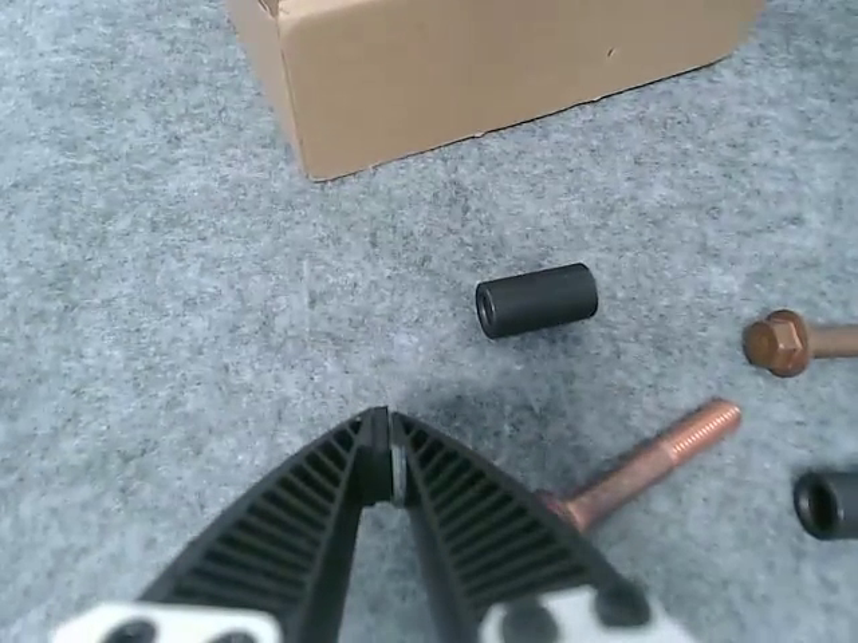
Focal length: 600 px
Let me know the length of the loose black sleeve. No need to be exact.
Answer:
4 cm
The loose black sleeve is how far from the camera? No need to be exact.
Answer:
18 cm
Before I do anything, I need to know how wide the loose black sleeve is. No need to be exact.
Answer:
2 cm
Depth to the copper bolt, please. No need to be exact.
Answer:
17 cm
